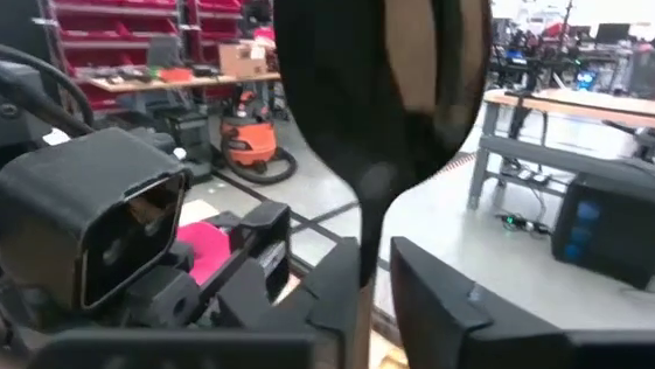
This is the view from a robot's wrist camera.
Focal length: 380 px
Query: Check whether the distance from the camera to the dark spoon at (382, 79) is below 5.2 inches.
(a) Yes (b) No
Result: (a) Yes
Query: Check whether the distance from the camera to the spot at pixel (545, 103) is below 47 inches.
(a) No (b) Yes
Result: (a) No
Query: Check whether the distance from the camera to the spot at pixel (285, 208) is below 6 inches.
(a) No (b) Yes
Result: (a) No
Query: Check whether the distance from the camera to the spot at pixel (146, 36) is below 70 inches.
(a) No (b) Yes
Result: (a) No
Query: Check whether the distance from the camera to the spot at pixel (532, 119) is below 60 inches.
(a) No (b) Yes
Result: (a) No
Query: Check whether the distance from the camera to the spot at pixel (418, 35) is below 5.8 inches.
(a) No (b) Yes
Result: (b) Yes
